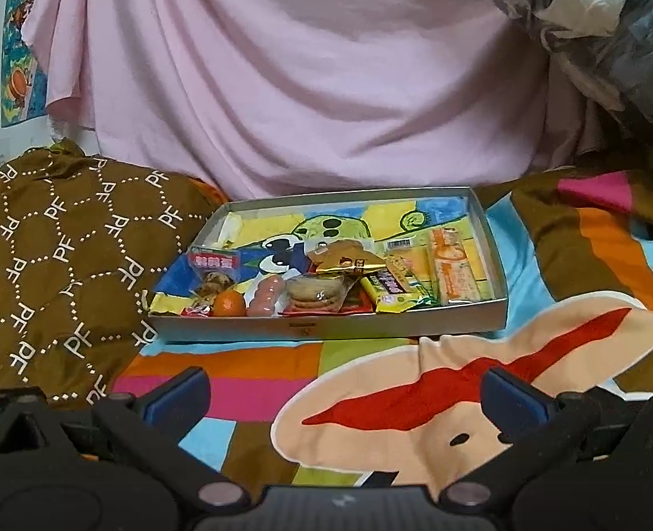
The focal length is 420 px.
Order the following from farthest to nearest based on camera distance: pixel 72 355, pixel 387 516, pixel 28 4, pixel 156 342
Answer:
pixel 28 4 > pixel 156 342 > pixel 72 355 > pixel 387 516

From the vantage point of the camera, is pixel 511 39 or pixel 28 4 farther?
pixel 28 4

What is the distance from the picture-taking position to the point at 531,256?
40.2 centimetres

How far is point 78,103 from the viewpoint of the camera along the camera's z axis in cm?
66.6

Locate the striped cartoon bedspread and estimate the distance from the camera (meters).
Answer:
(456, 421), 0.280 meters

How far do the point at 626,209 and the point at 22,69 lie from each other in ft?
3.687

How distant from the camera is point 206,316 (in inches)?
16.21

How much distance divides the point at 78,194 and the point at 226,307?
0.956 feet

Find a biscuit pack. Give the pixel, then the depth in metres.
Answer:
(314, 294), 0.358 metres

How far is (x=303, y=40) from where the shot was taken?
23.27 inches

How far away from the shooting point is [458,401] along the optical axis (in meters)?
0.306

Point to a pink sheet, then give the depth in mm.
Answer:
(284, 43), 591 mm

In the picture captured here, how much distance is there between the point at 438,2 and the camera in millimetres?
553

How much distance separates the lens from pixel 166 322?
40.3cm

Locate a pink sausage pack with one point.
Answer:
(265, 300)

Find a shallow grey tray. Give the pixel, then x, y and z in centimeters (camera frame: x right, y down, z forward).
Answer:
(331, 326), at (0.4, 5.4, 37.2)

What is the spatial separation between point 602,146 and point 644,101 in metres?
0.205

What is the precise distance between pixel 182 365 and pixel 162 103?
43.2cm

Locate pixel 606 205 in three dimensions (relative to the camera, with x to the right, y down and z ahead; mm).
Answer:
(306, -66, 387)

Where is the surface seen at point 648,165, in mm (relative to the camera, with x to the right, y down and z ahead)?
(439, -139, 445)

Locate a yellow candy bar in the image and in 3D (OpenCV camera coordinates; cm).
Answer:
(390, 294), at (5.4, 2.4, 35.6)

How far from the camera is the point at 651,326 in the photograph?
24.9cm

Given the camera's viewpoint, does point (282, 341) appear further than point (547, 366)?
Yes
